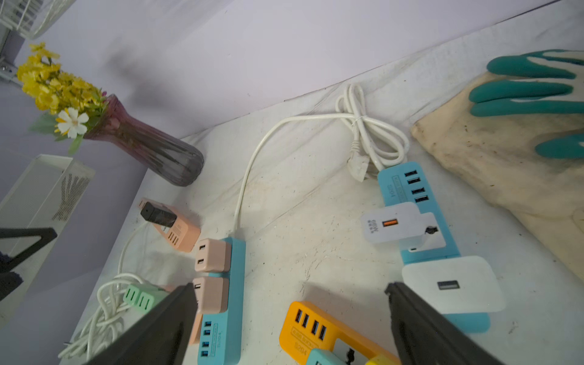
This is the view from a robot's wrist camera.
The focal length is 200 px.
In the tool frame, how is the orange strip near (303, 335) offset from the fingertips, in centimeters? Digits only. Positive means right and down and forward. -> 1.6, 15.8, 6.9
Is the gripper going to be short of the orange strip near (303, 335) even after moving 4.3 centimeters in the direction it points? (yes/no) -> yes
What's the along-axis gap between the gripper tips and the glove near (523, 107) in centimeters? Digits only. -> 16.4
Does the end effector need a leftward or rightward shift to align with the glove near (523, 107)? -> right
